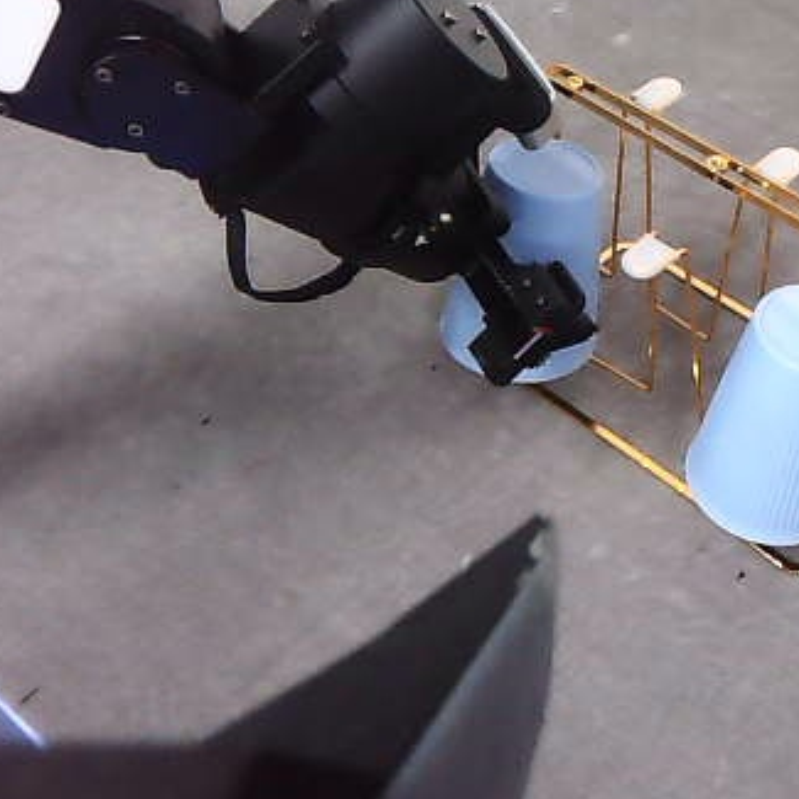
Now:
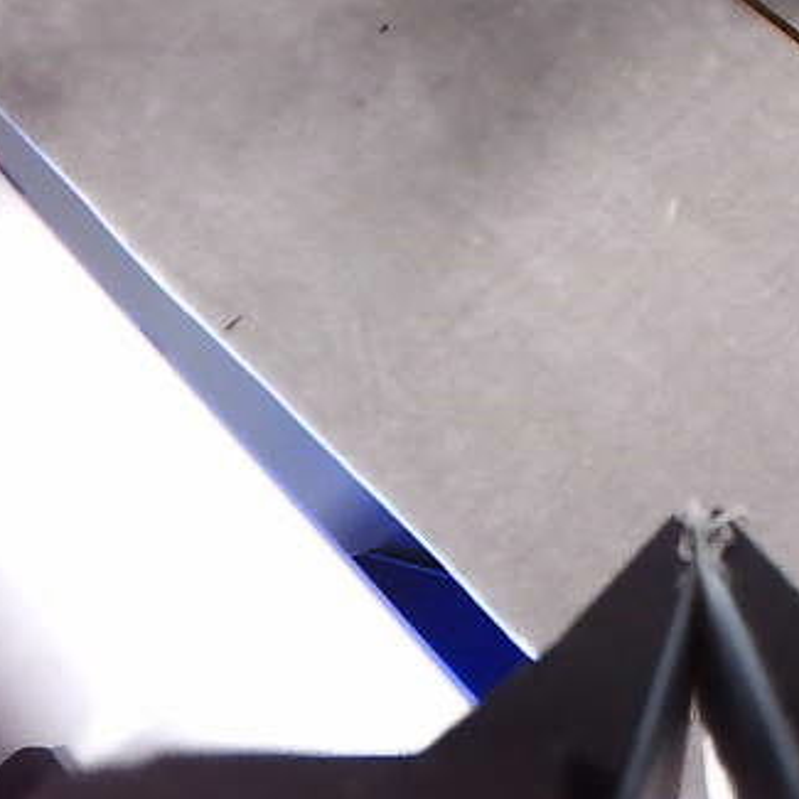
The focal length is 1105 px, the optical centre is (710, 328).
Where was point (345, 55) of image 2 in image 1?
[167, 444]
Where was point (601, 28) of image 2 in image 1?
[405, 414]
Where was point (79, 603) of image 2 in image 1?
out of view
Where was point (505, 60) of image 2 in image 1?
[317, 443]
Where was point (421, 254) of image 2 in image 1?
[224, 618]
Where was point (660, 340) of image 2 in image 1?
hidden
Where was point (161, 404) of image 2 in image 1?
out of view
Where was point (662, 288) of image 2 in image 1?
hidden
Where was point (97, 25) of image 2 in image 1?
out of view
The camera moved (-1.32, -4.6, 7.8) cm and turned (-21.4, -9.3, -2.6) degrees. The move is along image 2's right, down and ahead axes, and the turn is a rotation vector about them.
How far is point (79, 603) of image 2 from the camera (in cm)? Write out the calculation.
In image 1: out of view, so can't triangulate
Estimated depth: about 44.0 cm
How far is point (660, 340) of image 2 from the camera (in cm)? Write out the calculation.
In image 1: hidden, so can't triangulate
Estimated depth: about 46.8 cm
